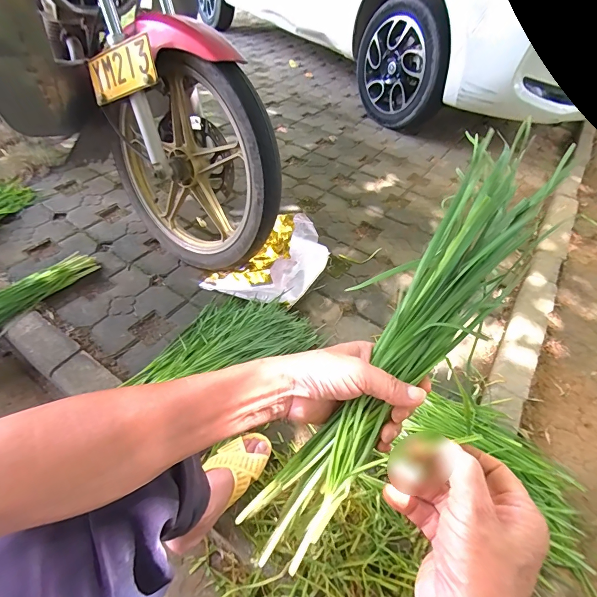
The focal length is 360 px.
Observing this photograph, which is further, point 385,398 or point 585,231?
point 585,231

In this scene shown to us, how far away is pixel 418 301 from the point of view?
0.301 meters

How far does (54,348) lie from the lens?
2.816 ft

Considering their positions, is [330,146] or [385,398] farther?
[330,146]

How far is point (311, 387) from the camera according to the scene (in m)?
0.281

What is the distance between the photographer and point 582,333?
1.003 meters

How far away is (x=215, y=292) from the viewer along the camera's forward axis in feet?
3.330

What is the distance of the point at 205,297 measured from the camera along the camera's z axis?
1.014m

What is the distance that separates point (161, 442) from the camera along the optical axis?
26.2cm

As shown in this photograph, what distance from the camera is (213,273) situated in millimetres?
1040

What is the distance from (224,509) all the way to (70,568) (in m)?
0.391

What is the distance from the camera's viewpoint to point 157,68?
0.784m

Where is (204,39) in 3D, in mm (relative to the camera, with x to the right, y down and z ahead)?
(-219, -605, 839)

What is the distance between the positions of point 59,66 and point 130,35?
0.306 metres

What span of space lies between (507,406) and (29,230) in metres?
1.432

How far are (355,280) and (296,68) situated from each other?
75.79 inches

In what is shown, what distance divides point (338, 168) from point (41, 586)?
1.538 metres

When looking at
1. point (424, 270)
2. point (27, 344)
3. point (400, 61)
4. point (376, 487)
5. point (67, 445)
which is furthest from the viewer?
point (400, 61)

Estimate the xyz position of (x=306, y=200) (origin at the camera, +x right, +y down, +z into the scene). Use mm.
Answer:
(31, -374, 1375)

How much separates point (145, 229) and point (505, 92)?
143.3cm

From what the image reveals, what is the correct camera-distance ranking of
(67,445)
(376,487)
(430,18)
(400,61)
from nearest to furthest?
(67,445), (376,487), (430,18), (400,61)

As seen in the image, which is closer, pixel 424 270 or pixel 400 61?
pixel 424 270

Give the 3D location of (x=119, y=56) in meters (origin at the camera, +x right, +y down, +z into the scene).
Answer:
(-0.371, -0.501, 0.746)
